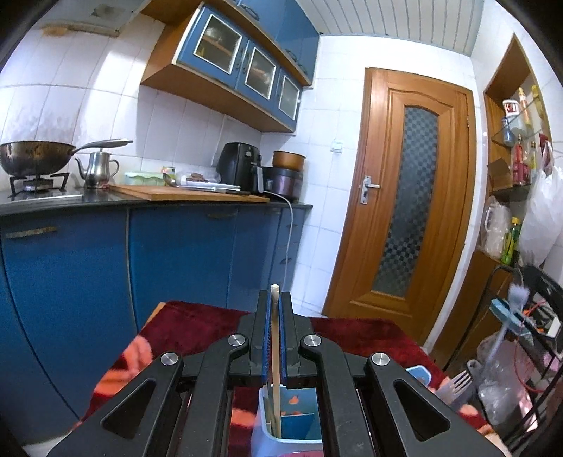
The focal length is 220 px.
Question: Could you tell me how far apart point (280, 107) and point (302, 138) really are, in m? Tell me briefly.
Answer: The Euclidean distance from point (280, 107) to point (302, 138) measures 0.323 metres.

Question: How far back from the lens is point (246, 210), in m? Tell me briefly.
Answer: In camera coordinates, point (246, 210) has a depth of 0.924 metres.

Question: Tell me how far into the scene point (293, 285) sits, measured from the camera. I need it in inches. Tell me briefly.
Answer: Looking through the camera, point (293, 285) is about 66.3 inches away.

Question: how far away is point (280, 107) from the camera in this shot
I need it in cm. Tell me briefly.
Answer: From the viewpoint of this photo, point (280, 107) is 124.4 centimetres away.

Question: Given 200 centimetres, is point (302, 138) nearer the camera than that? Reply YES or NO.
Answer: YES

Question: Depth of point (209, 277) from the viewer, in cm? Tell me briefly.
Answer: The range from the camera to point (209, 277) is 81.9 centimetres.

